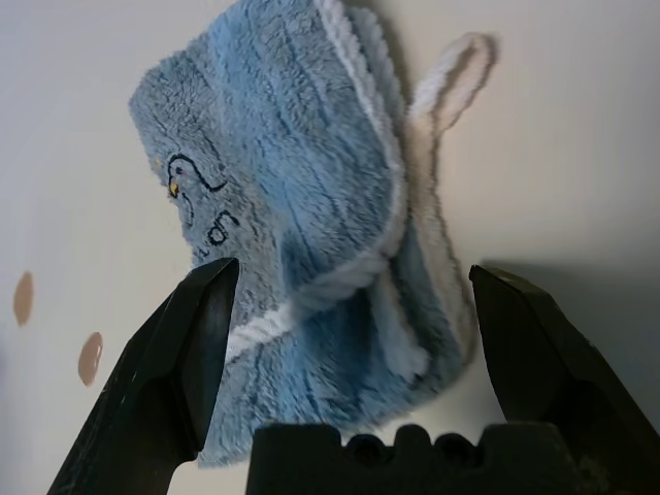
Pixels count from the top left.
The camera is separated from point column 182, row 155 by 8.5 in.
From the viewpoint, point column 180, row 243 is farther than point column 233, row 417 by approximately 1.3 in.
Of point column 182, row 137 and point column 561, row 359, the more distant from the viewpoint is point column 182, row 137.
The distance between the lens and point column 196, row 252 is 8.1 in.
